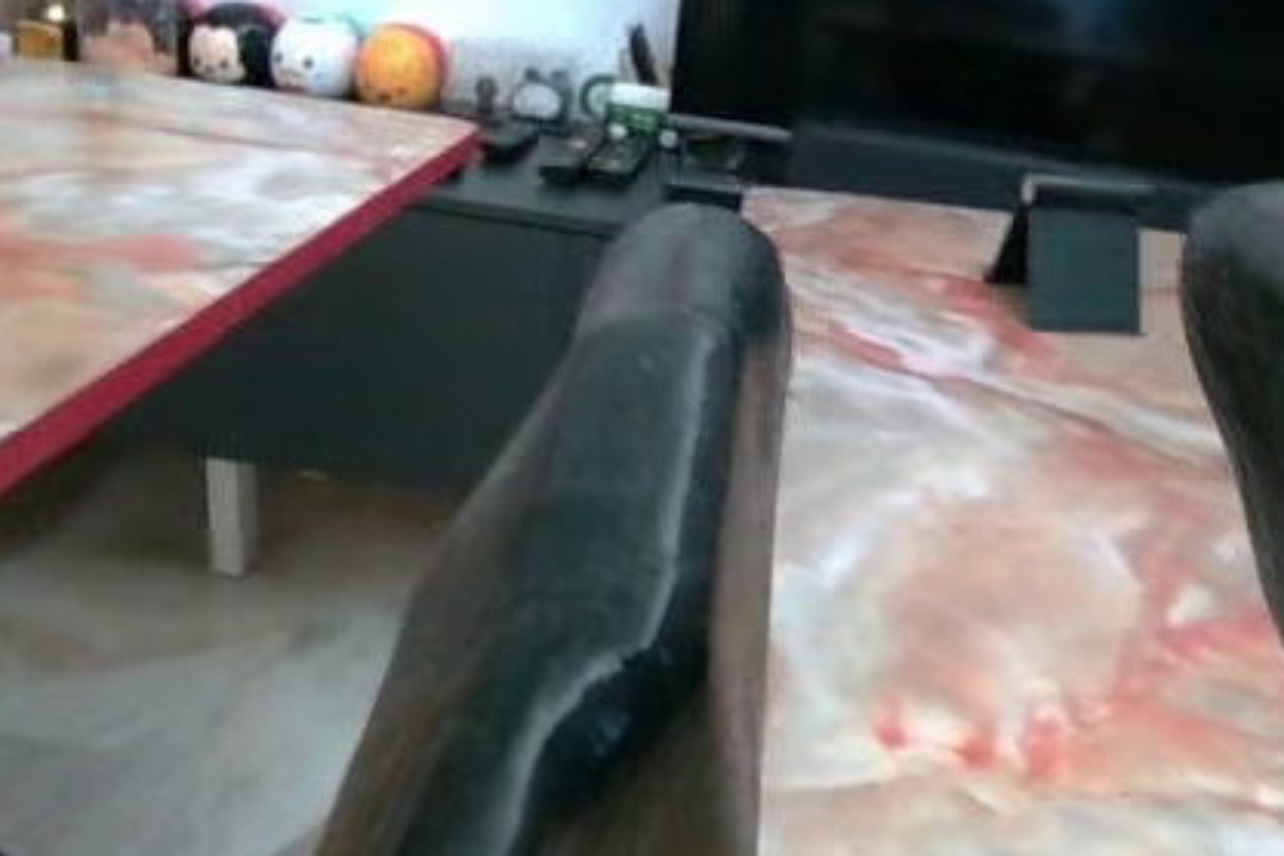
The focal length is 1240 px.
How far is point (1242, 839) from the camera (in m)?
0.314
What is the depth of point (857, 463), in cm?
48.9
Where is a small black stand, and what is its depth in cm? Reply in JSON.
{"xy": [1070, 244], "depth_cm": 66.1}
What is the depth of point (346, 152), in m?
0.828
